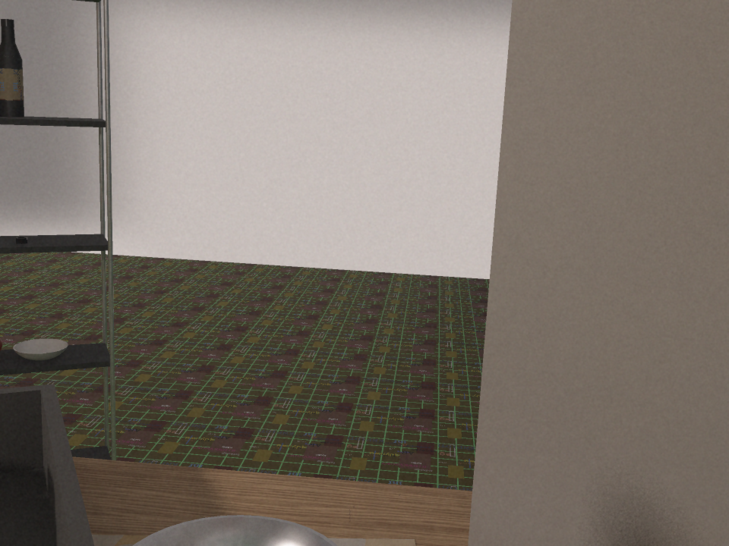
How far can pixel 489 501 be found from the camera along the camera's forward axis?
18.41 inches

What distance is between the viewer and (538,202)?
41.3 centimetres

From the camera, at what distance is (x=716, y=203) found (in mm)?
309

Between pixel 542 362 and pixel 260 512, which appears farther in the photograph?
pixel 260 512

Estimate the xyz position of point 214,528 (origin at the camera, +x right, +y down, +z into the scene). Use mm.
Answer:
(-103, 176, 566)

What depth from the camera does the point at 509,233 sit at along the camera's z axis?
1.438 ft

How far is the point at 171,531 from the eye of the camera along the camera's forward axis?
1.809ft

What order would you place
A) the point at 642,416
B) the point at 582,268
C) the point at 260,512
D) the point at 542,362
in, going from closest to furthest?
the point at 642,416 < the point at 582,268 < the point at 542,362 < the point at 260,512

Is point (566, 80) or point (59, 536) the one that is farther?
point (59, 536)

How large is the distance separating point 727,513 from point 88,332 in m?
3.425

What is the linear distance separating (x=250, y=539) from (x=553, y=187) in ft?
1.078

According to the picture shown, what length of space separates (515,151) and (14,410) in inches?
19.48

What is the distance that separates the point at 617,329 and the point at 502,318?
0.093 m

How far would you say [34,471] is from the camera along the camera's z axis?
0.710 m

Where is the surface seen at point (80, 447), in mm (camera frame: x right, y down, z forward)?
(-817, 504, 2371)

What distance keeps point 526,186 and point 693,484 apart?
0.549ft

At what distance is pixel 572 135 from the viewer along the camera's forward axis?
38.6 centimetres

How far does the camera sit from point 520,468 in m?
0.437

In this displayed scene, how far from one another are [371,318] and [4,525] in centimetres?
331.0

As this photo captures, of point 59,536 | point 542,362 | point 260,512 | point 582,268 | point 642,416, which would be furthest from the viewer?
point 260,512

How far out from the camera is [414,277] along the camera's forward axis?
4849 millimetres

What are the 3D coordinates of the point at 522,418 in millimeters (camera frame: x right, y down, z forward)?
(83, 77, 434)
